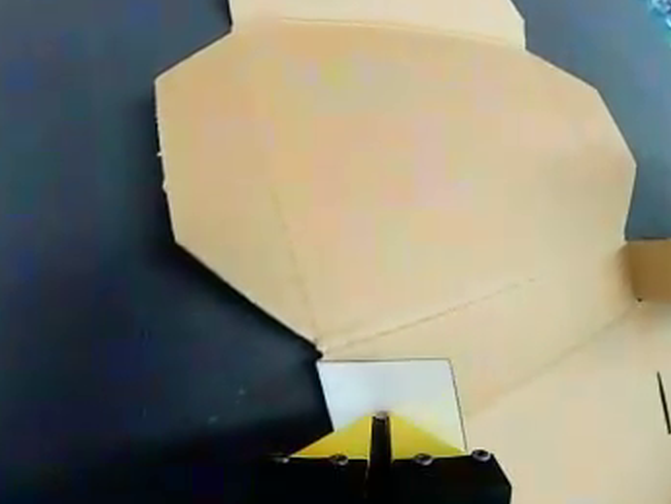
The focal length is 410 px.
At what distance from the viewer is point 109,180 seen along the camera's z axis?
12.3 centimetres

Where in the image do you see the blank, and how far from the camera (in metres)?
[397, 180], 0.154 metres

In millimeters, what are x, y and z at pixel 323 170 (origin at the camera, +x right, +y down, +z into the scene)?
(-4, -29, 145)

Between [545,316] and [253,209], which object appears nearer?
[253,209]

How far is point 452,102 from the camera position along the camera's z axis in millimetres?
179

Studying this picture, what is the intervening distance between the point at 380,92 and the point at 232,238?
0.303ft

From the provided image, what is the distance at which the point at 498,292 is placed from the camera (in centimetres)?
15.5

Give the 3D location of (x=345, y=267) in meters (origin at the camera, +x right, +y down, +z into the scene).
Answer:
(0.003, 0.005, 0.137)

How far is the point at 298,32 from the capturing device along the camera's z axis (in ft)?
0.533

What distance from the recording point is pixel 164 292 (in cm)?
11.9

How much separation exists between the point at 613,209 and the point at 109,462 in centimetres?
26.6

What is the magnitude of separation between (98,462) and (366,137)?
0.485 feet

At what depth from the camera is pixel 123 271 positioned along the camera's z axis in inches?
4.57

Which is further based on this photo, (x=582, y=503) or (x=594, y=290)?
(x=594, y=290)

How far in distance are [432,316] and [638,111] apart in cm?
29.9

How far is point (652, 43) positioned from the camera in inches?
15.02

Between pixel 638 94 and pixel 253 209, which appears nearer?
pixel 253 209

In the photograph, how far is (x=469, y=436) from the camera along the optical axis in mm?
132
